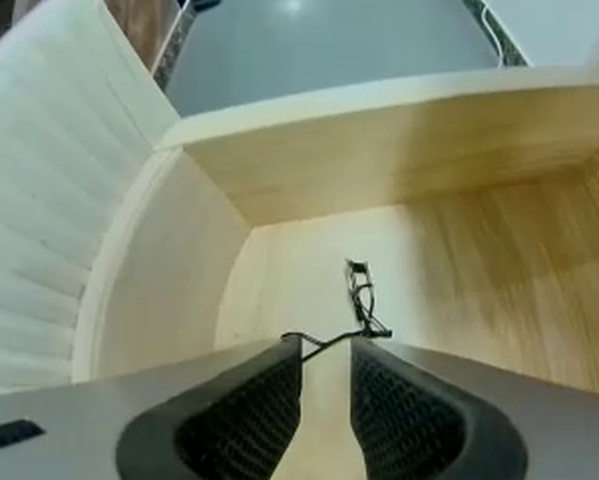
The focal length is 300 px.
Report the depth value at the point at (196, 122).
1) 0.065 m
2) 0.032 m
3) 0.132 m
3
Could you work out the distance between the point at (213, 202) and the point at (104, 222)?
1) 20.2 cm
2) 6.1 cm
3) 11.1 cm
2
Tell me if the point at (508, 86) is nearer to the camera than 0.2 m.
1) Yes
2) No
1
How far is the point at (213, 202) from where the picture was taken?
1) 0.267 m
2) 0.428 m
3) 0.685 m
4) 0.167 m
4
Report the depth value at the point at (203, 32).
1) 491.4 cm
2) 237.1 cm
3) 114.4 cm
3
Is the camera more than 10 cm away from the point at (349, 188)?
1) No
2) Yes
2
